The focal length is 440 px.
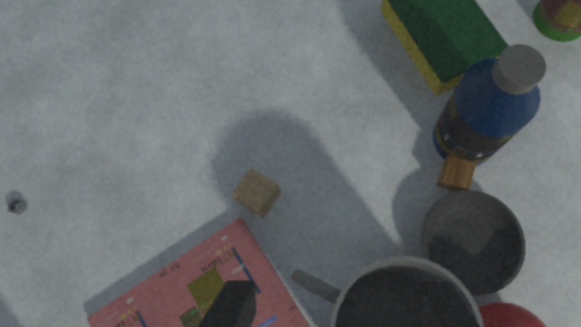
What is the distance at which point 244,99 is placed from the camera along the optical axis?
43.0 cm

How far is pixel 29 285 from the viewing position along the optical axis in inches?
15.64

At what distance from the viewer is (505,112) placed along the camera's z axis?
29.0 centimetres

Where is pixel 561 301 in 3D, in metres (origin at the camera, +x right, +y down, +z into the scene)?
(0.223, 0.113, 0.349)

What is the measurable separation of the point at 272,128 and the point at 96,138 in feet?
0.546

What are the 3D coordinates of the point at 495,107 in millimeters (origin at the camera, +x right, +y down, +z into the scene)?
(141, -38, 290)

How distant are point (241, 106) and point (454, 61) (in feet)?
0.663

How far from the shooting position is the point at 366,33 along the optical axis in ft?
1.440

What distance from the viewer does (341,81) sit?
0.426 meters

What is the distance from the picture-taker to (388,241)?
1.236 ft

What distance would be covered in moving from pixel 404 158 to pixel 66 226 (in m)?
0.309

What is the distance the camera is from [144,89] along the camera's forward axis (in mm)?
443

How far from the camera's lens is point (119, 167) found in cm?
42.2
